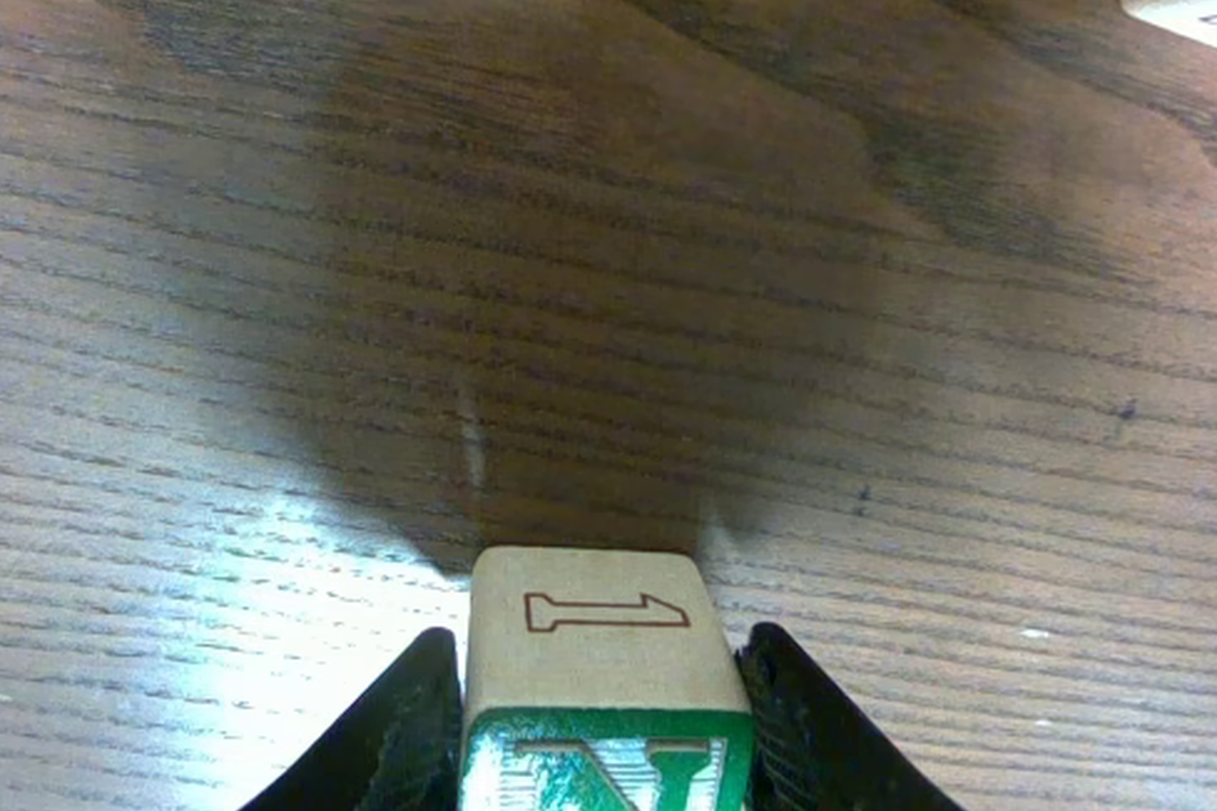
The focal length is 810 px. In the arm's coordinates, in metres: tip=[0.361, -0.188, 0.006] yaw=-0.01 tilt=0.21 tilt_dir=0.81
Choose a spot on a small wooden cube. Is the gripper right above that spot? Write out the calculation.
Small wooden cube: at (608, 752)
Where the gripper would land: (580, 674)
Gap right in the picture ≈ 0.000 m
Gap up in the picture ≈ 0.005 m (as if seen from straight overhead; perspective puts the point's pixel below the landing spot)
Picture right, in the arm's axes = (cos(yaw), sin(yaw)) = (cos(-0.01), sin(-0.01)) = (1.000, -0.010)
Picture up, in the arm's axes = (-sin(yaw), cos(yaw)) = (0.010, 1.000)
Move = gap right × picture right + gap up × picture up = 0.000 × (1.000, -0.010) + 0.005 × (0.010, 1.000) = (0.000, 0.005) m
Goal = tip + move = (0.361, -0.188) + (0.000, 0.005) = (0.361, -0.183) m
Length of the move = √(0.000² + 0.005²) = 0.005 m
Lined up (within 0.02 m)? 0.005 < 0.02, so yes
